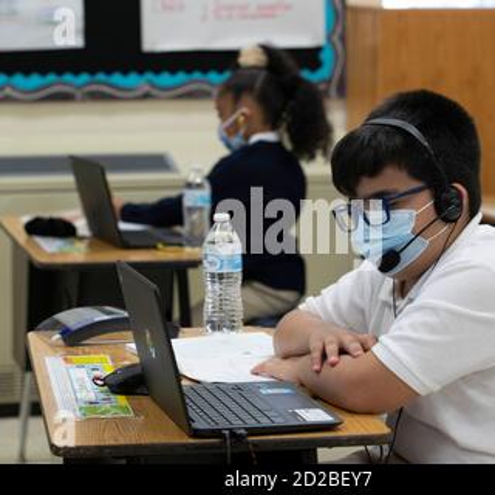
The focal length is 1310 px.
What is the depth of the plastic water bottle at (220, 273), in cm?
344.1
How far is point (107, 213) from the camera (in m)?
4.113
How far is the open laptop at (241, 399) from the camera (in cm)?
215.0
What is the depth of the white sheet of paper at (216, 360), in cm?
260.4
